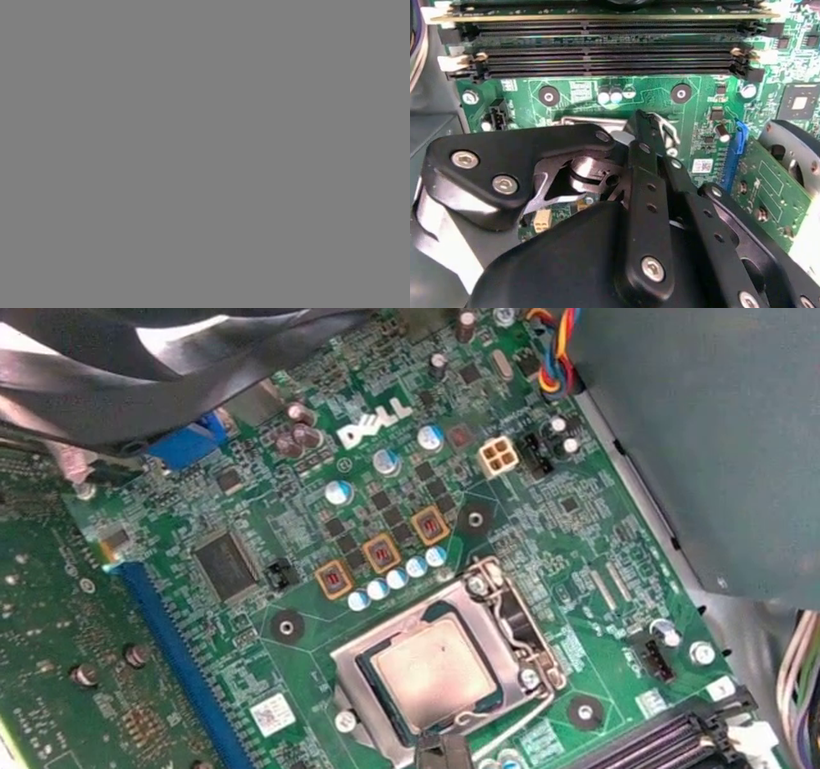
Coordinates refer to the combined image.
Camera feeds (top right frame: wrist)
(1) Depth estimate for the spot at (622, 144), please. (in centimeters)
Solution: 12.8
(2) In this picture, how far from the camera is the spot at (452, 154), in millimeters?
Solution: 74
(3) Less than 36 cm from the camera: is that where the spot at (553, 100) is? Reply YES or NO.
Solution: YES
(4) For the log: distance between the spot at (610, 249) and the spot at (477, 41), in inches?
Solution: 4.9
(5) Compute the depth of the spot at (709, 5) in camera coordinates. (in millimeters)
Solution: 127
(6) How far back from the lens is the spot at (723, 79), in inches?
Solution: 6.2
